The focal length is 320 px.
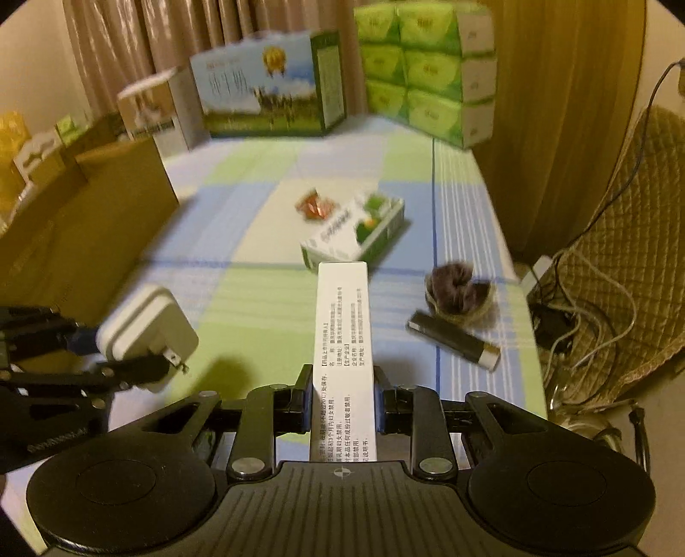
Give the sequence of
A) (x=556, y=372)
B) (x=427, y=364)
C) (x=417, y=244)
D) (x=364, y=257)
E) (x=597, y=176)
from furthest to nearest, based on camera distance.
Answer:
(x=597, y=176), (x=556, y=372), (x=417, y=244), (x=364, y=257), (x=427, y=364)

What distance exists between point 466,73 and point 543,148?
1.142ft

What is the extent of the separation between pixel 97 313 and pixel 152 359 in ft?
0.738

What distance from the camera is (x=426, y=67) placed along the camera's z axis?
1.361ft

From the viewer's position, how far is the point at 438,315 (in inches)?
10.48

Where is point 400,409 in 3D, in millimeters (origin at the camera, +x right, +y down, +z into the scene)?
(19, 35, 95)

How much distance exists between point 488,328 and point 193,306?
29.0 cm

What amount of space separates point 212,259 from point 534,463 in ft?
1.200

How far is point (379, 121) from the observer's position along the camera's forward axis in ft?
1.899

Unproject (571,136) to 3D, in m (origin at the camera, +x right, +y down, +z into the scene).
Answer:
(0.541, -0.374, 0.533)

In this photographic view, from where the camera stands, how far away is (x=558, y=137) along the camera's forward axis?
54.5cm

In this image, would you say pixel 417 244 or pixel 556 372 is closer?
pixel 417 244

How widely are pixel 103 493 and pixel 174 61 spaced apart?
1.807 metres

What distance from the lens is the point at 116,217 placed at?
320 millimetres

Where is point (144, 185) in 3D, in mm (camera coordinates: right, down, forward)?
(-268, -152, 361)

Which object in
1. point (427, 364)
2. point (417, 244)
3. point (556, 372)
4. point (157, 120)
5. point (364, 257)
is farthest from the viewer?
point (157, 120)

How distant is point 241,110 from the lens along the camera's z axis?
1.743ft

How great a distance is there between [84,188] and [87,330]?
214 mm

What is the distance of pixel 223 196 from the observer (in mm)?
443

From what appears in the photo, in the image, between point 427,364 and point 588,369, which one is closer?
point 427,364

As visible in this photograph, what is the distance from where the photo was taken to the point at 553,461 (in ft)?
0.166

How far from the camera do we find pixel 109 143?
1073mm

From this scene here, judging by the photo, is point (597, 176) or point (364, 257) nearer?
point (364, 257)
